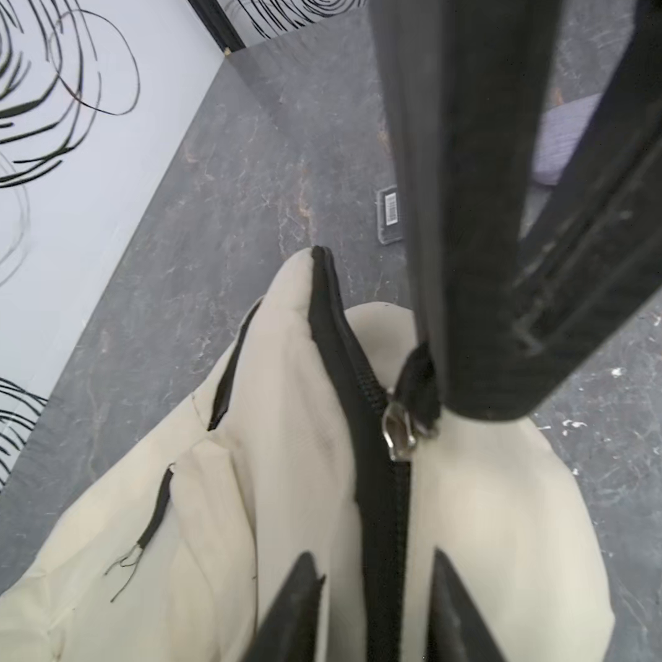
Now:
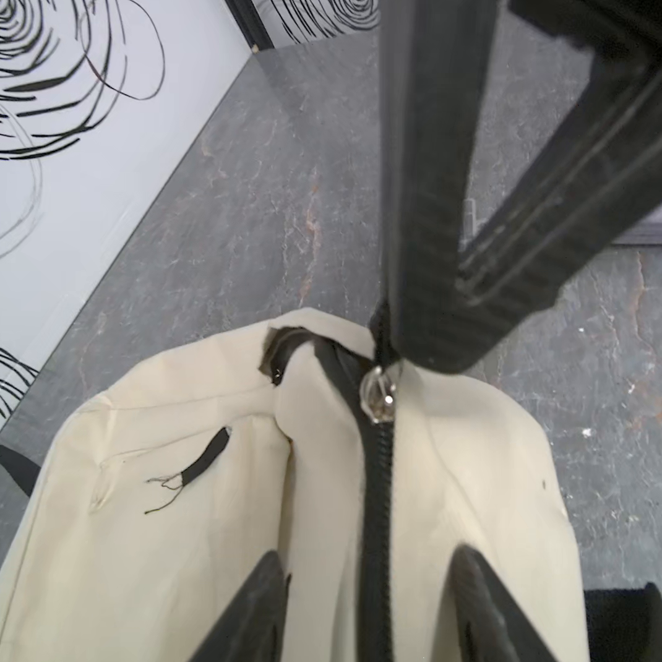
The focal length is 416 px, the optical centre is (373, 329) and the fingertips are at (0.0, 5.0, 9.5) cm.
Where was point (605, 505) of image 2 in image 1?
[645, 442]
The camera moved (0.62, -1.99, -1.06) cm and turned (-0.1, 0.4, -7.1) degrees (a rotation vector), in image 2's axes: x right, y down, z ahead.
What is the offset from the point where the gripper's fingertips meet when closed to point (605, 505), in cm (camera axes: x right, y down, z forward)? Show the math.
Match in image 1: (645, 442)
Lens distortion: small, but non-square pixels can throw off triangulation
Depth ≈ 24.8 cm
Right of the camera ≈ 13.9 cm
Down from the camera ≈ 9.8 cm
Offset = (right, down, depth) - fingertips = (13.9, 9.8, 24.8) - (0.0, 5.0, 9.5) = (13.9, 4.8, 15.3) cm
Between the fingers? no
